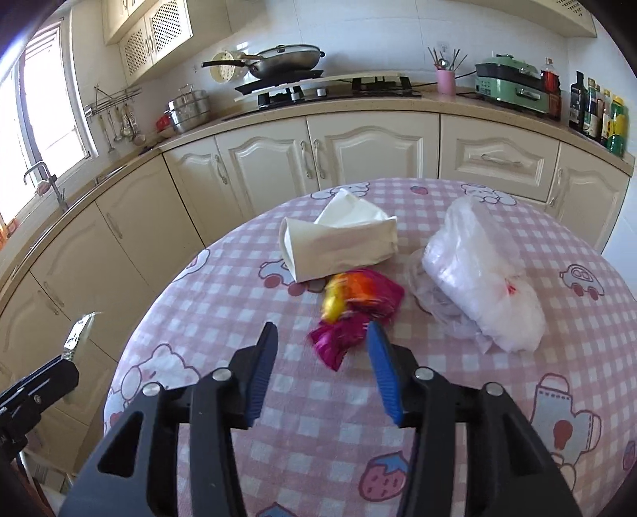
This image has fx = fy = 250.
- Measure how far point (x=387, y=290) and point (x=241, y=415) are from each other. (in cm) No need to be exact. Use a full sentence.
- From point (x=387, y=290) to point (x=241, y=415) it is 12 centimetres.
- How far does the camera sit from point (x=134, y=131)? (in cm) No need to be exact. Use a full sentence.
- The picture puts point (x=134, y=131) at a depth of 112 centimetres.
- Please tell me the depth of point (x=241, y=415) as seen from the camera. (in cm) No need to be exact. Use a full sentence.
- Point (x=241, y=415) is at a depth of 6 centimetres.
- camera to point (x=361, y=287) distance pls
(in cm) No need to be exact. Use a full sentence.
- The camera sees point (x=361, y=287) at a depth of 15 centimetres.
- From where this photo was taken, how far away is point (x=387, y=290)? (in cm) No need to be exact. Use a full sentence.
- From the viewpoint of this photo, point (x=387, y=290) is 15 centimetres away.
- Point (x=518, y=175) or point (x=297, y=221): which one is nearer the camera? Use a full sentence.
- Comparing how far point (x=518, y=175) and point (x=297, y=221) are from the camera, the nearer is point (x=297, y=221).
